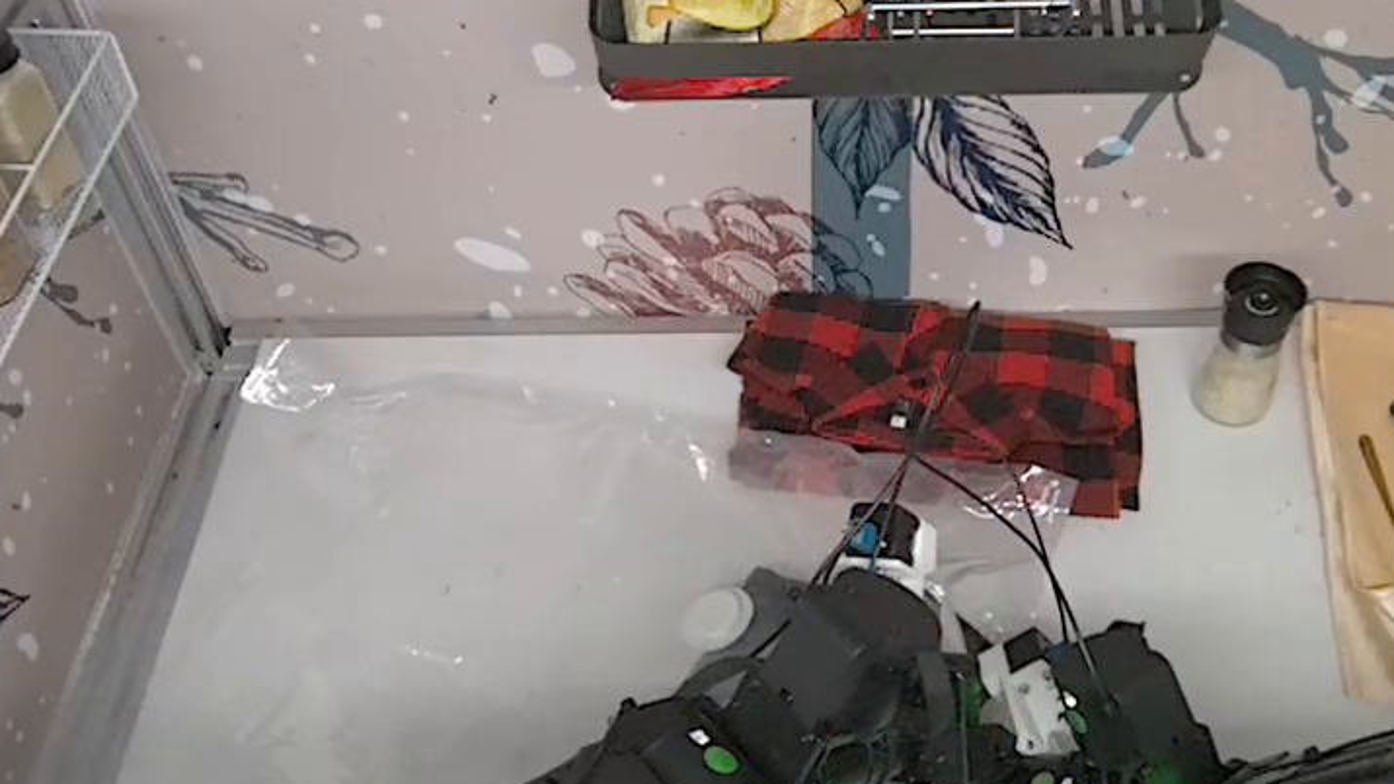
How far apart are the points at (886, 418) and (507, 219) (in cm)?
37.1
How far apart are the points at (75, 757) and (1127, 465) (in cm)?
82.4
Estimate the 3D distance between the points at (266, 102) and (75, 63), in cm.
23.8
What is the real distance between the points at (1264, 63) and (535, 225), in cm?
61.6
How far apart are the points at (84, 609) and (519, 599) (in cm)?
35.0
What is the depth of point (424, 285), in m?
1.264
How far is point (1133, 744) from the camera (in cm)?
76.8
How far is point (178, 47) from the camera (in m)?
1.089
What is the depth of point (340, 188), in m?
1.196
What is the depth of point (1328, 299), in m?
1.249
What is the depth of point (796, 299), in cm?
124.0
